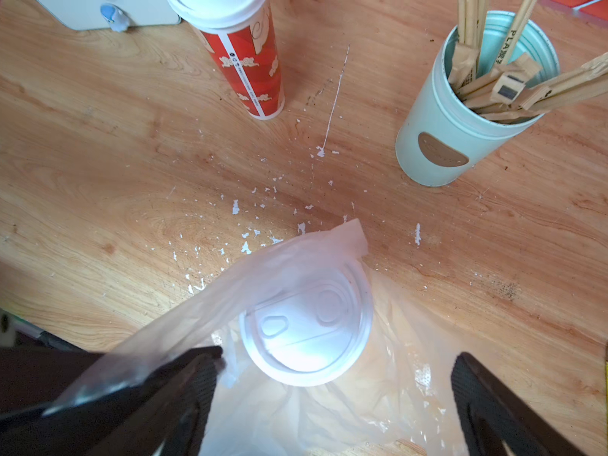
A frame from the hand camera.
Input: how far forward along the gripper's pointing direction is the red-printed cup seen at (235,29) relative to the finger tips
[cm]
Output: 20.7 centimetres
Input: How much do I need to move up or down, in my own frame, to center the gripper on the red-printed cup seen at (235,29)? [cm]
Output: 12.9 centimetres up
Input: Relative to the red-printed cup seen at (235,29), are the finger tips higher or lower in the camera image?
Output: lower
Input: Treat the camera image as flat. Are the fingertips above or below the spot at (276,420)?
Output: above
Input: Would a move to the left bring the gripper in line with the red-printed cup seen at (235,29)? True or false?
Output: true
